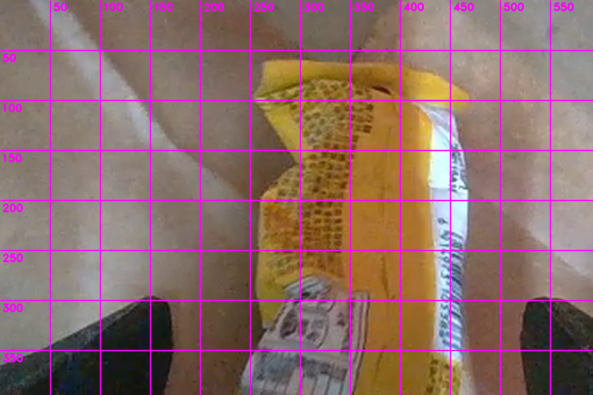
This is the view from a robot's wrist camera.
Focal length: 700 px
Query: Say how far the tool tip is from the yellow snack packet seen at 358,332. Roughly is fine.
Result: 9 millimetres
